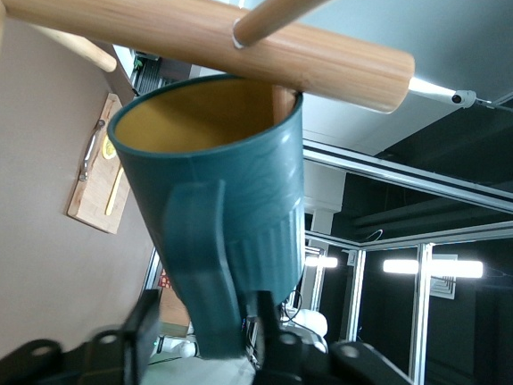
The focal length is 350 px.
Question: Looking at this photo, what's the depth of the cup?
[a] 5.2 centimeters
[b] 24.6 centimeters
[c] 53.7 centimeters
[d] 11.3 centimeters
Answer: [d]

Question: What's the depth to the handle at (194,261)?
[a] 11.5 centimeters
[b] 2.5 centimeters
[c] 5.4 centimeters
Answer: [a]

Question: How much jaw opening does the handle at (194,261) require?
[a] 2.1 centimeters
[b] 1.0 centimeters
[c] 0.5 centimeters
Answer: [a]

